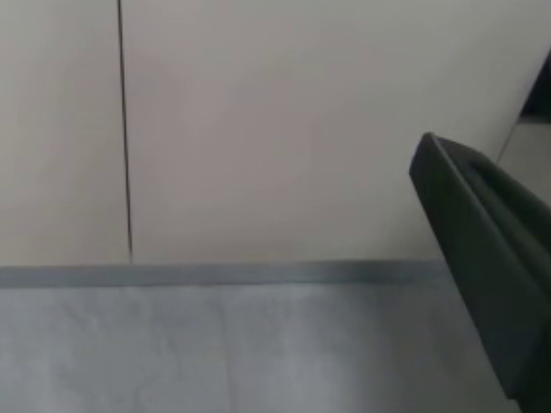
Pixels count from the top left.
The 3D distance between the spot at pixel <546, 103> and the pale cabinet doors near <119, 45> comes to 0.428 metres.
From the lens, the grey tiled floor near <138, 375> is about 0.786 metres away.
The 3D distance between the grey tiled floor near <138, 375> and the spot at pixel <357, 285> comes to 0.340 metres.
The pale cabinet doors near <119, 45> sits 0.561 metres from the camera.
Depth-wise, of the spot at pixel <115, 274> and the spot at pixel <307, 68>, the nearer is the spot at pixel <307, 68>.
